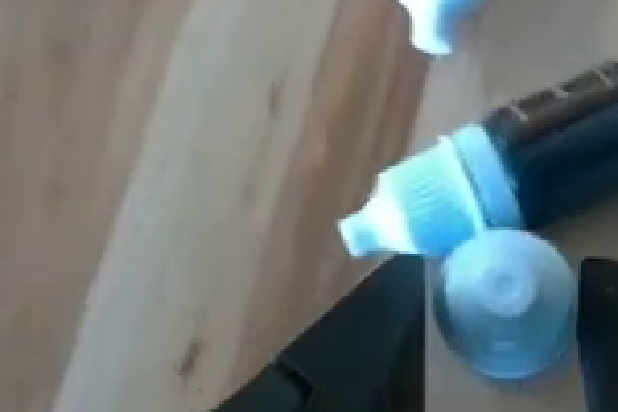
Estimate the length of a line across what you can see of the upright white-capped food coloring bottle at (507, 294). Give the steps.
Actual span: about 1.9 cm
Edge pixels: (507, 231), (507, 378)
Apparent span = 378 - 231 = 147 px
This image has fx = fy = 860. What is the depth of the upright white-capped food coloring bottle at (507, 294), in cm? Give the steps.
Distance = focal length * actual span / apparent span = 860 * 1.9 / 147 = 11.1 cm
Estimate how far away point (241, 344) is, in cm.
13.6
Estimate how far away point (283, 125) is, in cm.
14.6
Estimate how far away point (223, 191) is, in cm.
14.3
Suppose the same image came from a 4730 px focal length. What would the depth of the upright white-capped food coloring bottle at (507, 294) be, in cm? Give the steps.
Distance = focal length * actual span / apparent span = 4730 * 1.9 / 147 = 61.1 cm
